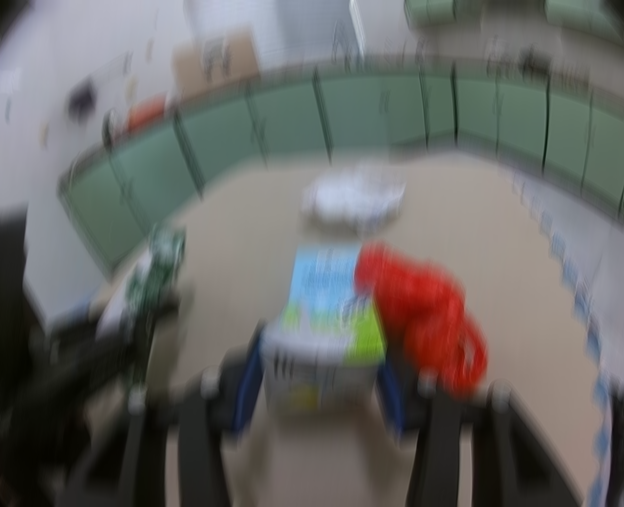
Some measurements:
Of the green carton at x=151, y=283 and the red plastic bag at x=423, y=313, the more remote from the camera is the green carton.
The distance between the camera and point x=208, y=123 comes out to 1.268 m.
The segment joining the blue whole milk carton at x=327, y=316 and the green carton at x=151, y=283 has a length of 0.144 m.
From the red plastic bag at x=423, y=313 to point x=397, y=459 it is 0.077 m.
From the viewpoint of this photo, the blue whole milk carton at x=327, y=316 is 0.113 m away.
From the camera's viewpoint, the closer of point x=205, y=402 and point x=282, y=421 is point x=205, y=402.
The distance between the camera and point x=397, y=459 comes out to 0.091 m.
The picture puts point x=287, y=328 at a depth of 0.107 m.
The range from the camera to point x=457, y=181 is 0.302 m.
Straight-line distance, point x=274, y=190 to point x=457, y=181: 0.273 m.
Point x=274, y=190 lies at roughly 0.395 m from the camera.
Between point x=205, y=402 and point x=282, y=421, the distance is 0.079 m.
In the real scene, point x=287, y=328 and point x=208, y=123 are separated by 1.523 m, point to point.
